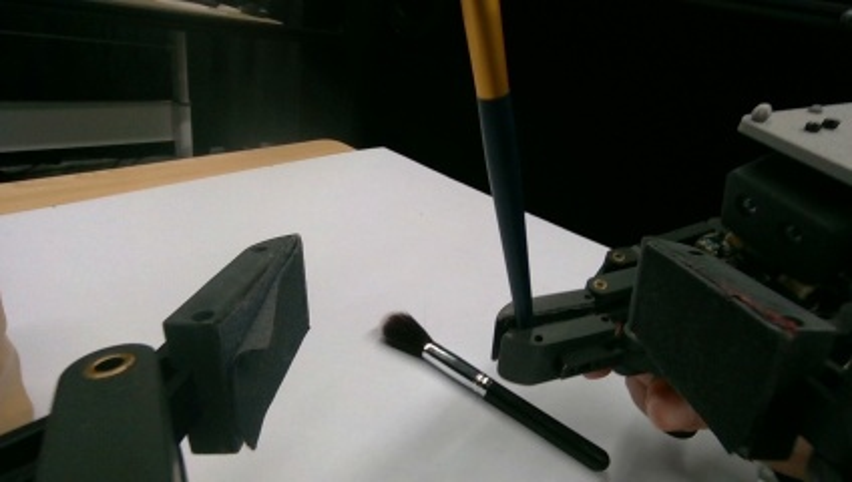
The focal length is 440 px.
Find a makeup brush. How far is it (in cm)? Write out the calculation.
Pixel: (406, 336)
Edges: (384, 320), (608, 458)
Span in the image = sqrt((608 - 384)^2 + (458 - 320)^2) = 263 px
True span ≈ 15.0 cm
Depth = focal length * true span / span in the image = 440 * 15.0 / 263 = 25.1 cm
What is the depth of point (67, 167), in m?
1.720
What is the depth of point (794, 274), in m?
0.152
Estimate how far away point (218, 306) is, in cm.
6.8
